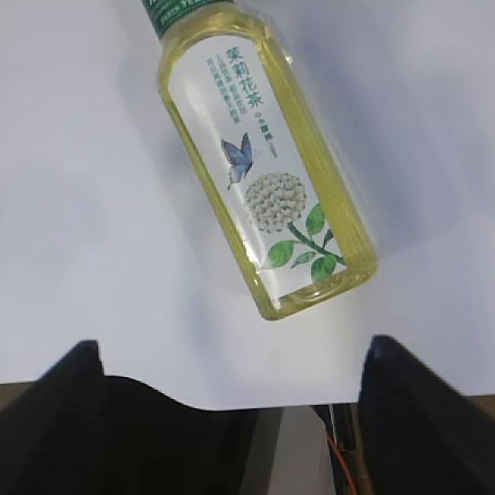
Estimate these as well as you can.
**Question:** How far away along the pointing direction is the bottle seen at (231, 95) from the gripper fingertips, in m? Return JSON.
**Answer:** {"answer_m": 0.15}

